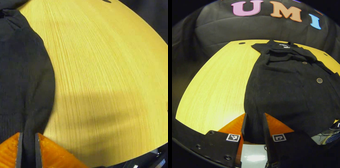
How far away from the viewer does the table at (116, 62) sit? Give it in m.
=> 0.250 metres
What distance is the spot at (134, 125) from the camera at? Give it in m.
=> 0.186 metres
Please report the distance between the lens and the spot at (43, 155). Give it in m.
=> 0.093 metres
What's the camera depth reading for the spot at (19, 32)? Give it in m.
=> 0.202 metres
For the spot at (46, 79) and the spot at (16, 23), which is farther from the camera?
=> the spot at (16, 23)
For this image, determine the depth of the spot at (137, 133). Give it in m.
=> 0.181 metres
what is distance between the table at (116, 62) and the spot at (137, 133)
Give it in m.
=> 0.140 metres
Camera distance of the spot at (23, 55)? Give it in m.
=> 0.177 metres
